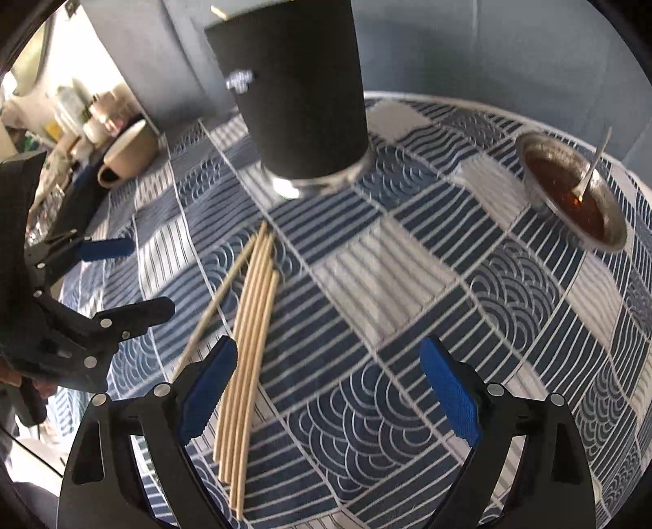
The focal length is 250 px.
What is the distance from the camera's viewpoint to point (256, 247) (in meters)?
0.19

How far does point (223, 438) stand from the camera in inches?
5.21

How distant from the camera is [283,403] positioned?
14.2 cm

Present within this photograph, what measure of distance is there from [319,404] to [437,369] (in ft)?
0.27

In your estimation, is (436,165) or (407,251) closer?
(407,251)

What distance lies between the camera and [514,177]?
0.613 ft

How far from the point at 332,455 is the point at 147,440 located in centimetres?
11.5

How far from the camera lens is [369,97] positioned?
0.921 ft

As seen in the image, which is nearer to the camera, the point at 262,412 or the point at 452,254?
the point at 262,412

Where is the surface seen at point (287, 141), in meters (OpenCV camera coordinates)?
(-0.029, -0.098, 0.171)

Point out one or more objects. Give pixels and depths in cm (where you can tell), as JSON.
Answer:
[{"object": "chopsticks", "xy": [249, 334], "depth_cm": 16.2}, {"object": "spoon", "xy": [591, 167]}, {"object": "black cup", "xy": [294, 90], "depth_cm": 13.1}]

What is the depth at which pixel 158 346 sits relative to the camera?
0.17m

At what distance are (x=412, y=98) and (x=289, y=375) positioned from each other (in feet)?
1.15

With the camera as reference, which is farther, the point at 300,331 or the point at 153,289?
the point at 153,289

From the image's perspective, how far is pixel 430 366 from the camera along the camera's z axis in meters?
0.09

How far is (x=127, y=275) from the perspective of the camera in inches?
8.56

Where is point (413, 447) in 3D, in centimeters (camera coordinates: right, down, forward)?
(5.2, 10.6, 11.5)

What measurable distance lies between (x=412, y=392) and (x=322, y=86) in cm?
20.2
